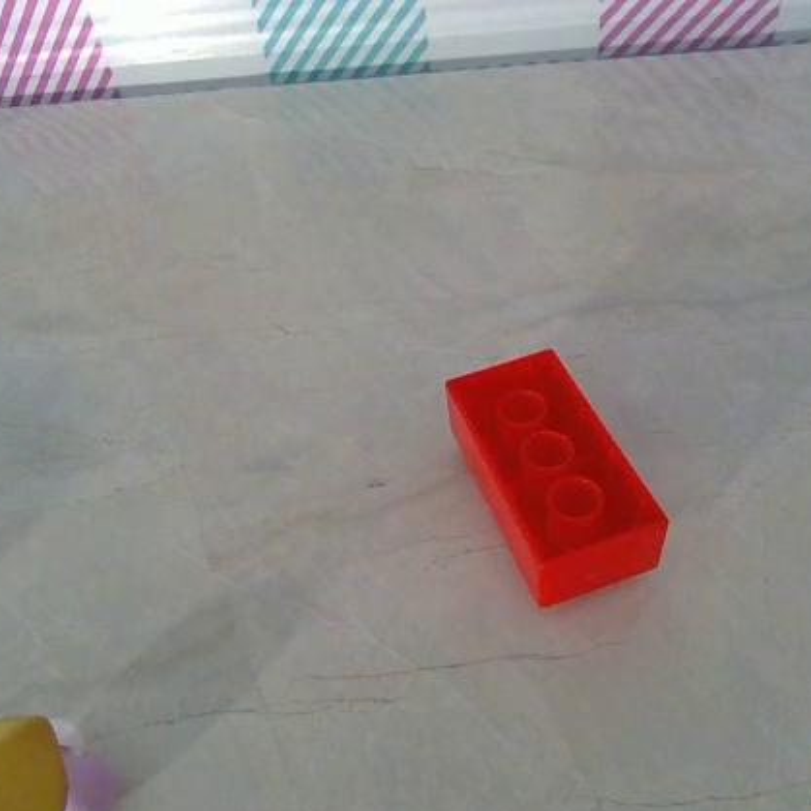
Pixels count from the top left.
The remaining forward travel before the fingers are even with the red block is 4 inches.
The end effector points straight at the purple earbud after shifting 3 inches left and 2 inches down.
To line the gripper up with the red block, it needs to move 1 inch right.
